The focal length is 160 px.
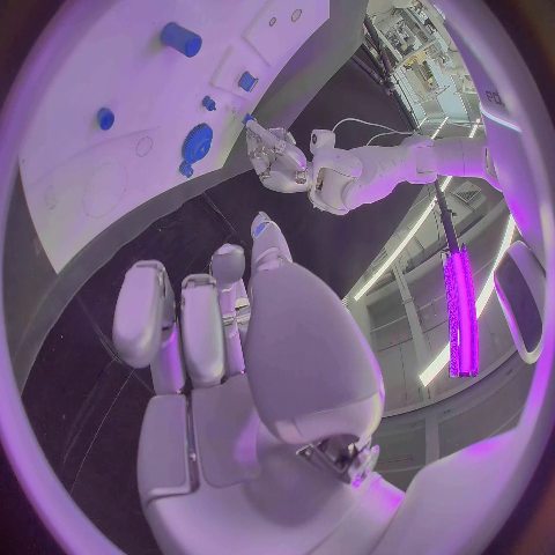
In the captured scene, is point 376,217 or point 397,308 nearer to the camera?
point 376,217

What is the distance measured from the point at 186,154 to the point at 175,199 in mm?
115

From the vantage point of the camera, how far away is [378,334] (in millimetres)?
2397

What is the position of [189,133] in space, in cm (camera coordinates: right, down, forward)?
(-12.9, -17.8, 18.3)

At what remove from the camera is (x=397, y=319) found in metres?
2.161

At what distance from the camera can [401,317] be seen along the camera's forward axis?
209.2 cm

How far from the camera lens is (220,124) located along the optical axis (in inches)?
9.07

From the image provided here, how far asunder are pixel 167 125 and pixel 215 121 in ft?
0.348

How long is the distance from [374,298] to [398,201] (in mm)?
2274

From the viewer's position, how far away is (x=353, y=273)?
46.79 inches

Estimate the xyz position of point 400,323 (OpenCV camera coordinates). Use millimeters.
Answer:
(2204, 641, 2078)

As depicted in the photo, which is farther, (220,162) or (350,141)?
(350,141)

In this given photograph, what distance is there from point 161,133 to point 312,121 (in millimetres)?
682

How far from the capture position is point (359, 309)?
8.021ft

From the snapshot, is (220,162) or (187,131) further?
(220,162)

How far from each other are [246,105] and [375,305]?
3.413m

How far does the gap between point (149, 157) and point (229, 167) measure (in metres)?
0.312

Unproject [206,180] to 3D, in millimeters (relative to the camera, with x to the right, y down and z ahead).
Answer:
(-173, -202, 360)

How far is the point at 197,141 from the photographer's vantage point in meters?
0.196

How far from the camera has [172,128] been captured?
5.87 inches

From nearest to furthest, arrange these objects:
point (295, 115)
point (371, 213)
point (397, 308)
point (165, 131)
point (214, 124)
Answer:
point (165, 131), point (214, 124), point (295, 115), point (371, 213), point (397, 308)

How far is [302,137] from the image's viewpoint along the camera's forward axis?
61.1 cm

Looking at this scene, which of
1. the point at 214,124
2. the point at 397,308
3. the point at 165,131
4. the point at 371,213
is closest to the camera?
the point at 165,131
